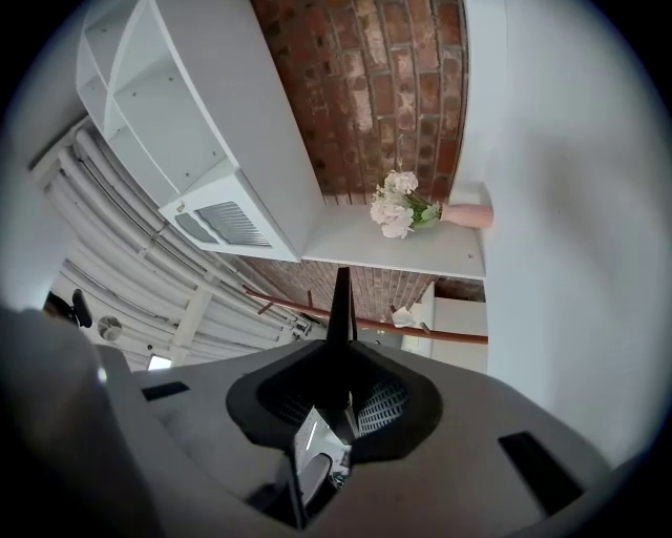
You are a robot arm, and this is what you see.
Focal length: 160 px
the spot at pixel (x=455, y=247) camera range = 0.37 m
distance from camera to the spot at pixel (x=280, y=280) = 1.82 m
the spot at pixel (x=365, y=192) camera distance = 0.57 m
the spot at pixel (x=477, y=243) distance to camera = 0.35 m
camera depth of the spot at pixel (x=263, y=326) = 2.55 m
the spot at pixel (x=295, y=268) depth from viewpoint = 1.38 m
the spot at pixel (x=251, y=314) depth estimate = 2.29 m
